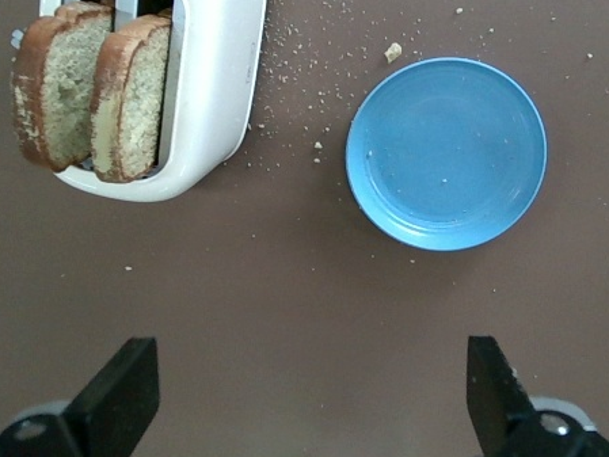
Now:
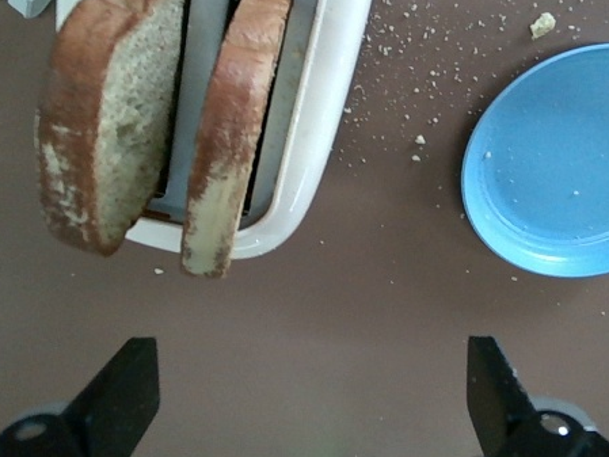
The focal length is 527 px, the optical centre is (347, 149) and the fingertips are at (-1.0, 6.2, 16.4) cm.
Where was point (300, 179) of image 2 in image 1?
[189, 138]
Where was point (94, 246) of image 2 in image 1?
[44, 156]
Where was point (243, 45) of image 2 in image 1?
[125, 34]
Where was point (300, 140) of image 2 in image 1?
[183, 108]
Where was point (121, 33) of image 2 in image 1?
[59, 30]
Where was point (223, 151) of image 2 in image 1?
[106, 83]
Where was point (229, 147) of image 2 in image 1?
[109, 81]
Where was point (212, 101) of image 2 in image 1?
[101, 57]
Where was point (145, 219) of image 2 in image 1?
[86, 170]
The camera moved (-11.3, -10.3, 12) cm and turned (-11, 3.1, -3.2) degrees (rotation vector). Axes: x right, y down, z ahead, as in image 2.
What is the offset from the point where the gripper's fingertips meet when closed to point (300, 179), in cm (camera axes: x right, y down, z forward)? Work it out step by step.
In image 1: (189, 138)
Lens distortion: small
Corrected for the turn = (189, 138) rotated by (11, -3.1, 3.2) degrees = (157, 24)
Disparity in y = 24 − 179 = -155 px
Pixels from centre = 24 − 149 = -125 px
Depth = (focal length × move down − pixels from centre × move ahead) / disparity = (527 × (-10.3) − (-125) × 12) / (-155) = (-5428.1 − (-1500)) / (-155) = -3928.1 / (-155) = 25.3 cm
Right of the camera = (x − centre x) × depth / focal length = (300 − 347) × 25.3 / 527 = -2.3 cm
Down from the camera = (y − centre y) × depth / focal length = (179 − 149) × 25.3 / 527 = 1.4 cm
From the fingertips = (right, down, depth) − fingertips = (-2.3, 1.4, 25.3) − (-1.0, 6.2, 16.4) = (-1.3, -4.8, 8.9) cm
Between the fingers? no
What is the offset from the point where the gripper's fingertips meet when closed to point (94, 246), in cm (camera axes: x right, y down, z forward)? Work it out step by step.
In image 1: (44, 156)
Lens distortion: small
Corrected for the turn = (44, 156) rotated by (11, -3.1, 3.2) degrees = (1, 33)
Disparity in y = 33 − 246 = -213 px
Pixels from centre = 33 − 149 = -116 px
Depth = (focal length × move down − pixels from centre × move ahead) / disparity = (527 × (-10.3) − (-116) × 12) / (-213) = (-5428.1 − (-1392)) / (-213) = -4036.1 / (-213) = 18.9 cm
Right of the camera = (x − centre x) × depth / focal length = (94 − 347) × 18.9 / 527 = -9.1 cm
Down from the camera = (y − centre y) × depth / focal length = (246 − 149) × 18.9 / 527 = 3.5 cm
From the fingertips = (right, down, depth) − fingertips = (-9.1, 3.5, 18.9) − (-1.0, 6.2, 16.4) = (-8.1, -2.7, 2.5) cm
Between the fingers? no
